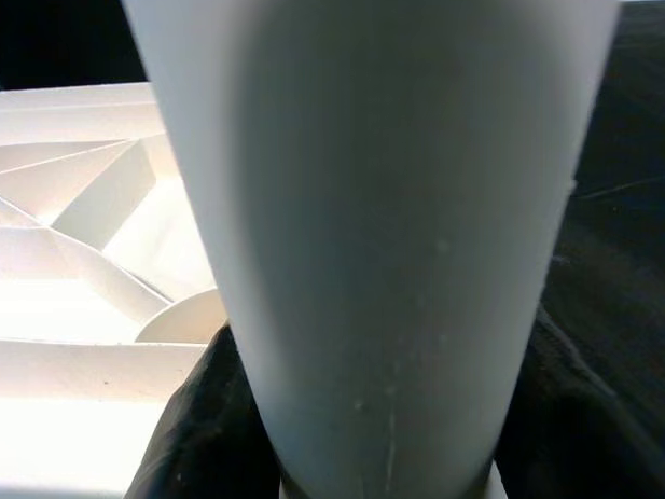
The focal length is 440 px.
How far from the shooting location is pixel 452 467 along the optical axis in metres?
0.058

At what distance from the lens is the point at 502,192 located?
0.154ft

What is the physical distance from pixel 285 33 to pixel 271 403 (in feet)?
0.145

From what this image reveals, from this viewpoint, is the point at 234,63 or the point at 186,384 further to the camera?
the point at 186,384

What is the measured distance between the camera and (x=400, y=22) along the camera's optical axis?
3.8cm

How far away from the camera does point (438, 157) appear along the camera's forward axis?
44 mm

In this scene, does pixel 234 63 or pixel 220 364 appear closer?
pixel 234 63

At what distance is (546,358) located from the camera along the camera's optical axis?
0.062 meters

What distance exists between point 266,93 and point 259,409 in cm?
4.2

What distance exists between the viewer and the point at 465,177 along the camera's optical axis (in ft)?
0.148

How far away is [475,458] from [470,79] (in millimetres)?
50

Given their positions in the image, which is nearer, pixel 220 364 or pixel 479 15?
pixel 479 15

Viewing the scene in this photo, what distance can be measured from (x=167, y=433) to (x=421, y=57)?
55mm

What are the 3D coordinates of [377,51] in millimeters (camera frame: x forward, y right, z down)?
(39, 4, -18)

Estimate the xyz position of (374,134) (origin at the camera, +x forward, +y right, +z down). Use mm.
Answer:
(43, 4, -11)

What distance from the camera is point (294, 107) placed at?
0.139 ft

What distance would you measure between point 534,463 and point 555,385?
0.011 meters

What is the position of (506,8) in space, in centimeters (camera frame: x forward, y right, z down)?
(3.8, 1.5, -2.1)

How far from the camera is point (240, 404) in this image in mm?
60

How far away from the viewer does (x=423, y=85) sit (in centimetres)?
4.1
